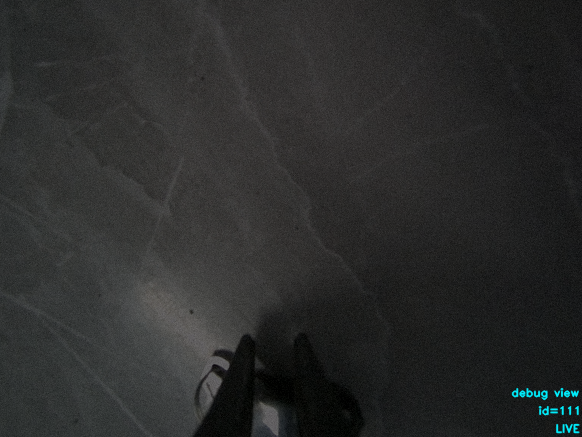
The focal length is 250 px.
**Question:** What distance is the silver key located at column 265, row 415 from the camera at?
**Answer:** 0.095 m

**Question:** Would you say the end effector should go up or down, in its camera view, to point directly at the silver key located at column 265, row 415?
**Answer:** down

